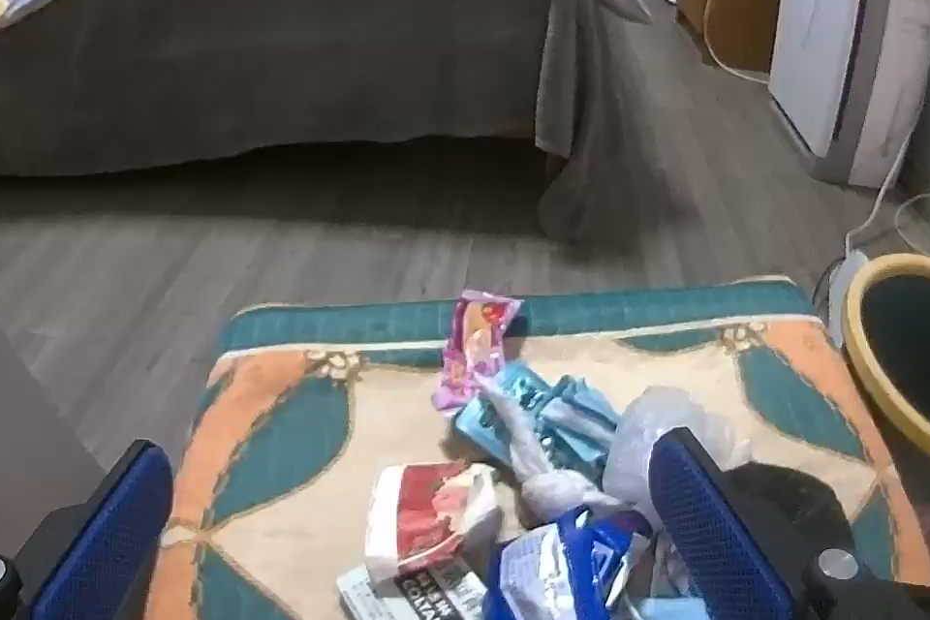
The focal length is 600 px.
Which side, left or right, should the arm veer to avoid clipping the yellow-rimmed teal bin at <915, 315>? Left
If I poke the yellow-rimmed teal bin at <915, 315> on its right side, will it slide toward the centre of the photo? Yes
